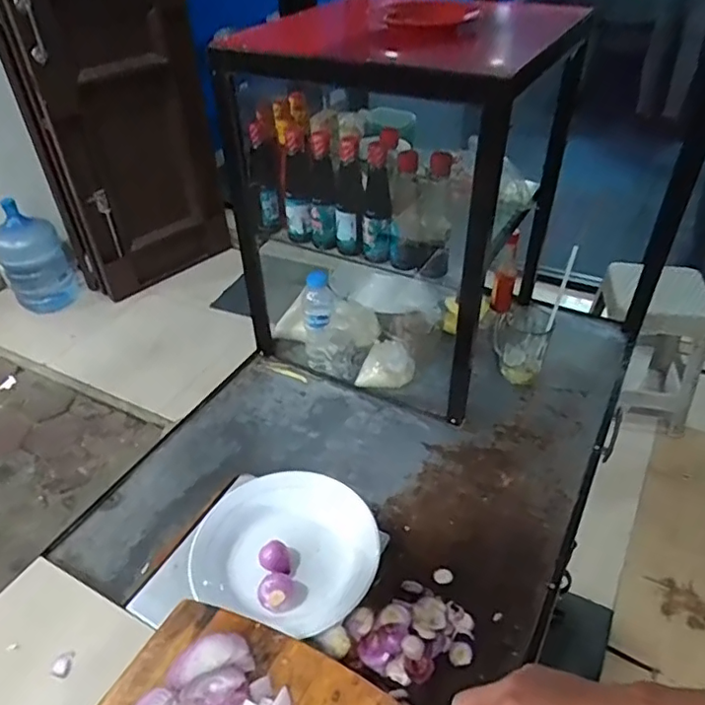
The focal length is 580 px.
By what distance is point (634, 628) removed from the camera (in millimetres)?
1473

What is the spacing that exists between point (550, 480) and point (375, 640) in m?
0.352

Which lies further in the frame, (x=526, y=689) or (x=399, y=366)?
(x=399, y=366)

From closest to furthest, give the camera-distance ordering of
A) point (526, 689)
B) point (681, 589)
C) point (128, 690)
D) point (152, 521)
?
point (526, 689), point (128, 690), point (152, 521), point (681, 589)

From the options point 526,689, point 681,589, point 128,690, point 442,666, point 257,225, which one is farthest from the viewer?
point 681,589

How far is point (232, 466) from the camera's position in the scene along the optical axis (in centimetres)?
84.7

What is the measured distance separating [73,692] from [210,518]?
8.99 inches

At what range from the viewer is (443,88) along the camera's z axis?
1.876ft

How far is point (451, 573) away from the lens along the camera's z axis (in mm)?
701

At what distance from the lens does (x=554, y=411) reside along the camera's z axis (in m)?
0.919

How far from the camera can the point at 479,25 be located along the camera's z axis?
2.363 ft

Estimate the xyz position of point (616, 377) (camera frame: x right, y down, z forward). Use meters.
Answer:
(0.469, 0.044, 1.024)

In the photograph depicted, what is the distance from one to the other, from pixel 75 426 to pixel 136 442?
260mm

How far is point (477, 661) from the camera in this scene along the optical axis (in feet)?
2.044

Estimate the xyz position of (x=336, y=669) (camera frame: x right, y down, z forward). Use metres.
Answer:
(-0.013, 0.265, 0.473)

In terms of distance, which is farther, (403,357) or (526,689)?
(403,357)

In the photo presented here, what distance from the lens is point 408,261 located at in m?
0.772

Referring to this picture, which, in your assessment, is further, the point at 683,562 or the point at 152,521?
the point at 683,562

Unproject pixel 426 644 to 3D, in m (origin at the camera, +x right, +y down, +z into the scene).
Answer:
(0.081, 0.322, 0.624)

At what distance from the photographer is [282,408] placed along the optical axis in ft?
3.096

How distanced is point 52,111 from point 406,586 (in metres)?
2.161

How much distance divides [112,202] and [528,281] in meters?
1.978

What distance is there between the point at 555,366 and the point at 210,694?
0.734 metres
